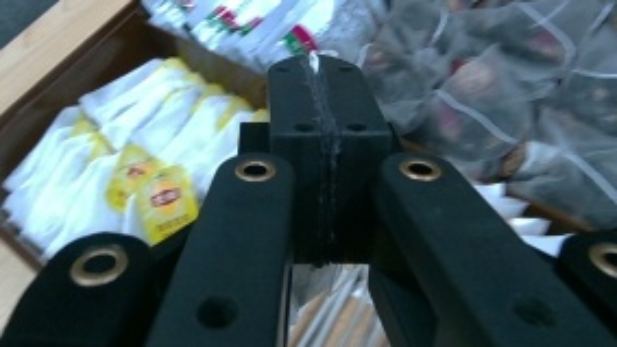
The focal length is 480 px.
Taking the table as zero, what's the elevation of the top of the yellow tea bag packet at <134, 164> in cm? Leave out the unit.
5.3

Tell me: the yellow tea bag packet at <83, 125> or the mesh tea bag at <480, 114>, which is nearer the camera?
mesh tea bag

